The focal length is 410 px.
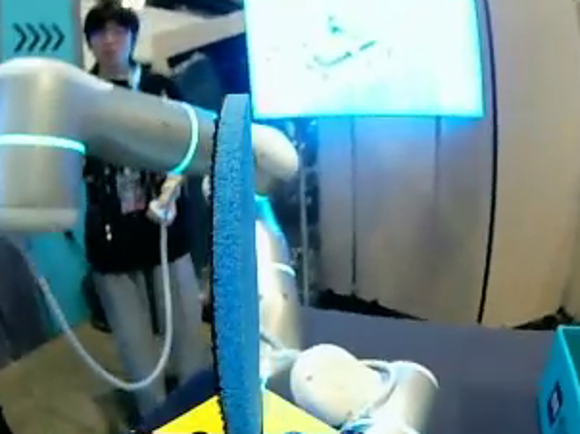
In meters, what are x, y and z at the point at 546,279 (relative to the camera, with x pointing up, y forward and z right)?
(-0.303, 1.829, 1.377)

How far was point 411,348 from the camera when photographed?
2.525 ft

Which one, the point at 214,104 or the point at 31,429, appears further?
the point at 214,104

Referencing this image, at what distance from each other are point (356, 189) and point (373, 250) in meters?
0.344

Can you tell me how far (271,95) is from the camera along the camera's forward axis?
181.7 centimetres

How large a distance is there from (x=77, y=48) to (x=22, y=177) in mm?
2507

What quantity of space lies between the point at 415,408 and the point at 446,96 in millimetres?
1459

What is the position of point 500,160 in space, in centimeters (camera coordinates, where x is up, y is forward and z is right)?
(26.0, 161.5, 93.6)

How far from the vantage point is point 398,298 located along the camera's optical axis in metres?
2.140

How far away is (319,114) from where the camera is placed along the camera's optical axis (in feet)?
5.873

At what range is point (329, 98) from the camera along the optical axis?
68.83 inches

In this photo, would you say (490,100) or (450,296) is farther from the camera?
(450,296)

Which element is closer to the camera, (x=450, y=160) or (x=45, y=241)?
(x=450, y=160)

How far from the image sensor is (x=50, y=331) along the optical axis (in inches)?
87.90

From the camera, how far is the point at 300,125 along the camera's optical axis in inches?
88.30

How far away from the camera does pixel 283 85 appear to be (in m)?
1.786

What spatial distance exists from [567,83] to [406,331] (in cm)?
162.5

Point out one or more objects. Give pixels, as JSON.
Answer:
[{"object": "insole", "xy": [237, 273]}]
